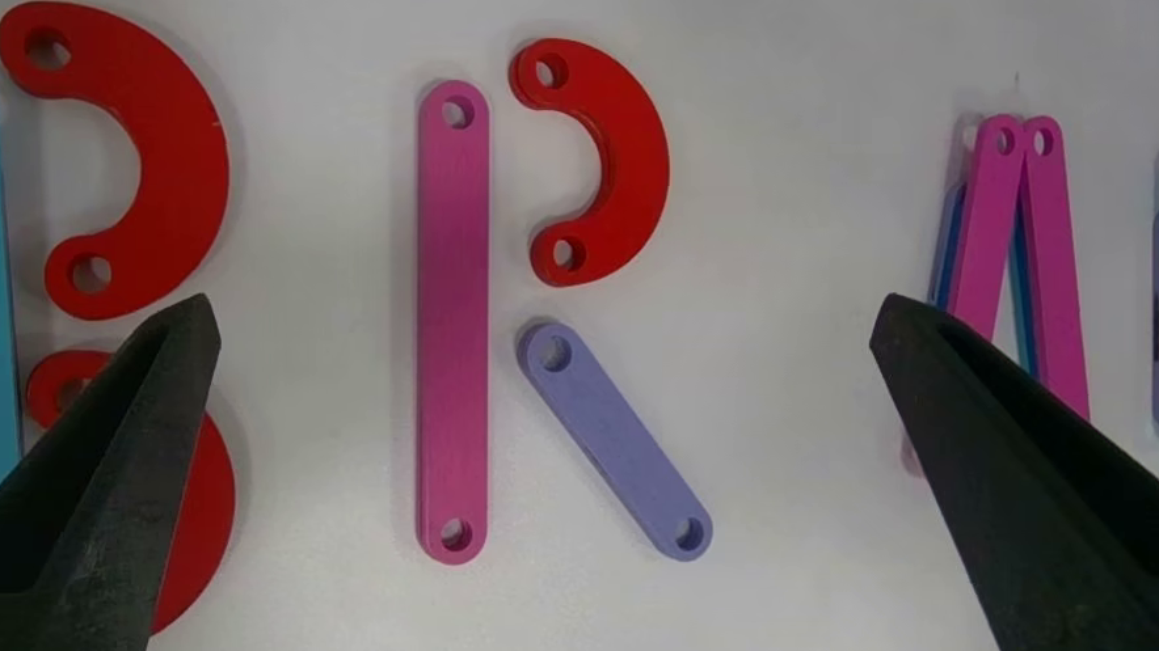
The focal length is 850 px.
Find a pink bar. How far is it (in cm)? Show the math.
Location: (456, 106)
Endpoints: (451, 563), (454, 81)
Apparent span = √((454 − 451)² + (563 − 81)²) = 482 px
Physical span ≈ 12.9 cm
Depth = focal length × physical span ÷ apparent span = 850 × 12.9 ÷ 482 = 22.7 cm
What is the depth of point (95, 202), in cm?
20.1
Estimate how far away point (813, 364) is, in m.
0.278
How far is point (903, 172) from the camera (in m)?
0.290
